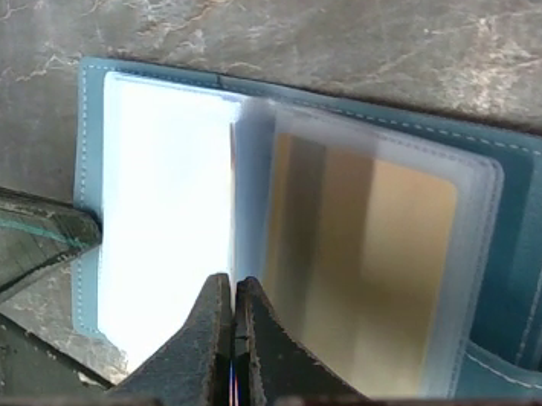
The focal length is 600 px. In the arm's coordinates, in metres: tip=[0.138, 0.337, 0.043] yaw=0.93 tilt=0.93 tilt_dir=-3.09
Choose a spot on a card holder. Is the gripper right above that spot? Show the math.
Card holder: pixel (513, 359)
Where the gripper would land: (290, 268)
Gap right in the image ≈ 0.059 m
Gap up in the image ≈ -0.012 m
Image right, in the arm's axes = (cos(yaw), sin(yaw)) = (cos(0.93), sin(0.93)) = (0.598, 0.802)
Image up, in the arm's axes = (-sin(yaw), cos(yaw)) = (-0.802, 0.598)
Move = gap right × image right + gap up × image up = 0.059 × (0.598, 0.802) + (-0.012) × (-0.802, 0.598) = (0.045, 0.040) m
Goal = tip + move = (0.138, 0.337) + (0.045, 0.040) = (0.183, 0.377) m
Length of the move = √(0.045² + 0.040²) = 0.060 m
Lined up (within 0.02 m)? 0.060 ≥ 0.02, so no
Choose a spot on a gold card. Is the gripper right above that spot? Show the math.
Gold card: pixel (361, 222)
Where the gripper would land: (290, 268)
Gap right in the image ≈ 0.022 m
Gap up in the image ≈ 0.017 m
Image right, in the arm's axes = (cos(yaw), sin(yaw)) = (cos(0.93), sin(0.93)) = (0.598, 0.802)
Image up, in the arm's axes = (-sin(yaw), cos(yaw)) = (-0.802, 0.598)
Move = gap right × image right + gap up × image up = 0.022 × (0.598, 0.802) + 0.017 × (-0.802, 0.598) = (0.000, 0.028) m
Goal = tip + move = (0.138, 0.337) + (0.000, 0.028) = (0.138, 0.365) m
Length of the move = √(0.000² + 0.028²) = 0.028 m
Lined up (within 0.02 m)? 0.028 ≥ 0.02, so no
